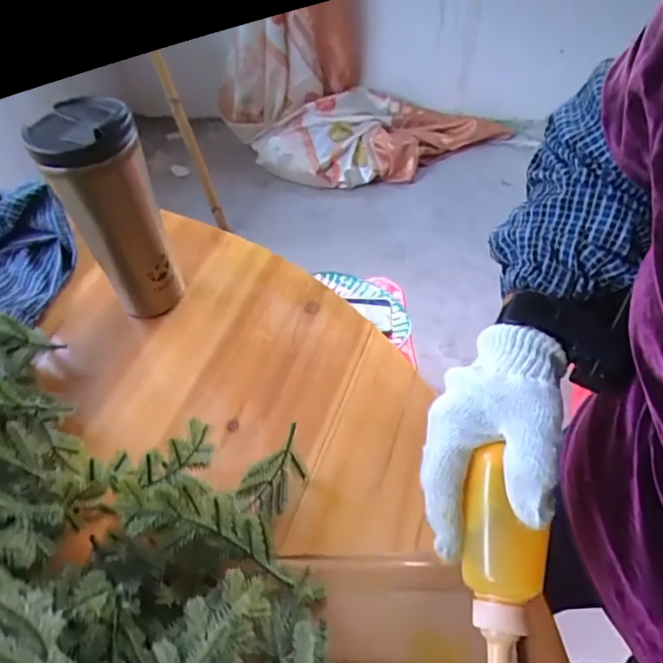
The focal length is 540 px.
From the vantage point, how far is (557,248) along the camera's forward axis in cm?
36.2

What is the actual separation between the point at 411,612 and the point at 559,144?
13.27 inches

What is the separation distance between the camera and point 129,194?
45.7 cm

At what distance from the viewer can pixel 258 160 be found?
81.89 inches

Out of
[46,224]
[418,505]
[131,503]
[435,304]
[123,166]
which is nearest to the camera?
[131,503]

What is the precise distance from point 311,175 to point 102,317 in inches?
63.40

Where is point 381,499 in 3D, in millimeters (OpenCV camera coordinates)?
(37, 126, 405)

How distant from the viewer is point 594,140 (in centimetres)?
36.3

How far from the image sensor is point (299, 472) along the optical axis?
41.1cm

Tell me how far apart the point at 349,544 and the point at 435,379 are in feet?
3.377

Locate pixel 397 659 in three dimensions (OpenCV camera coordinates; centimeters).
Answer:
(4.1, 20.5, 33.9)

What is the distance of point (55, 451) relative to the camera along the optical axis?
0.425 metres

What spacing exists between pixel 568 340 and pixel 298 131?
1.907m

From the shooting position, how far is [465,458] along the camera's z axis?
0.320 metres

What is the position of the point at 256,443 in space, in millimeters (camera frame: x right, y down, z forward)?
(-64, 94, 458)

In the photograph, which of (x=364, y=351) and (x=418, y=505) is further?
(x=364, y=351)

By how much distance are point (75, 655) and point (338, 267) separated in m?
2.197

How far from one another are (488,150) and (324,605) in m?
2.059

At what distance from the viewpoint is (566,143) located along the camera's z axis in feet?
1.245

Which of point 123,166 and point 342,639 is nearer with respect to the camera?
point 342,639

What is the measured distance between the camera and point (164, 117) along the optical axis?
2334 millimetres

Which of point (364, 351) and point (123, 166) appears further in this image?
point (364, 351)

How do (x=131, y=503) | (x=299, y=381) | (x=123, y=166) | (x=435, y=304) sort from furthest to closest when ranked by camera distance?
(x=435, y=304)
(x=299, y=381)
(x=123, y=166)
(x=131, y=503)
